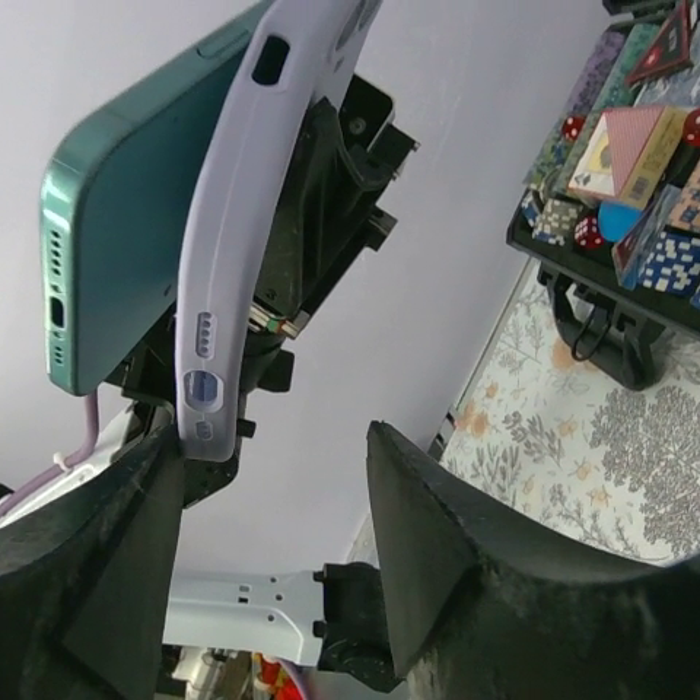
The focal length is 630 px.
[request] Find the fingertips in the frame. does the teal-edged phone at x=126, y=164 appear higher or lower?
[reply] higher
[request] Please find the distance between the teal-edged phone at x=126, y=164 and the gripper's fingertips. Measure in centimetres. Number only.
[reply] 7.1
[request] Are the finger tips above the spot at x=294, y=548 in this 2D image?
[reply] yes
